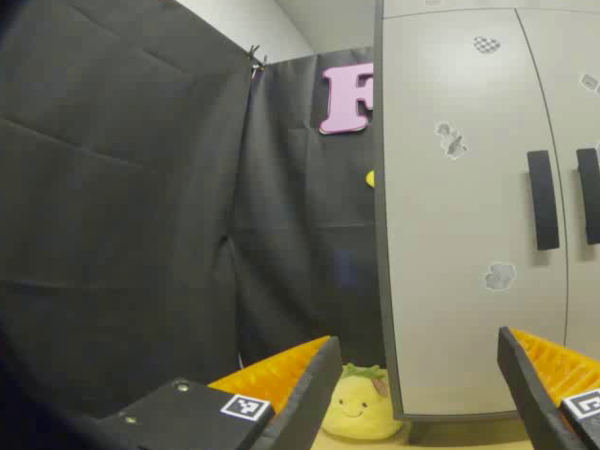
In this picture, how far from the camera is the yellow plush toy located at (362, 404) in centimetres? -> The range from the camera to the yellow plush toy located at (362, 404) is 55.2 cm.
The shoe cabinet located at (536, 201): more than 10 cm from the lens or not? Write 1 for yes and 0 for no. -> 1
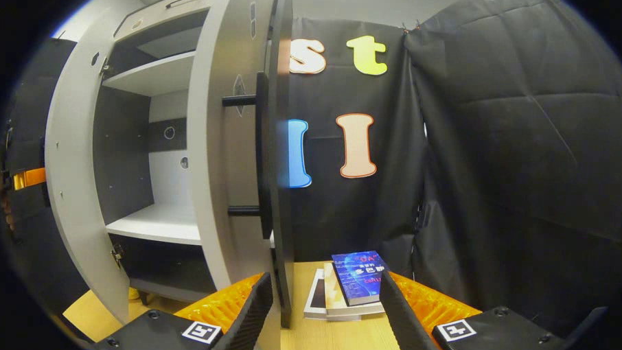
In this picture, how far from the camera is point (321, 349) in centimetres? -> The range from the camera to point (321, 349) is 39.0 cm.
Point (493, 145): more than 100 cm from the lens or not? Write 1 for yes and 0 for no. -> 0
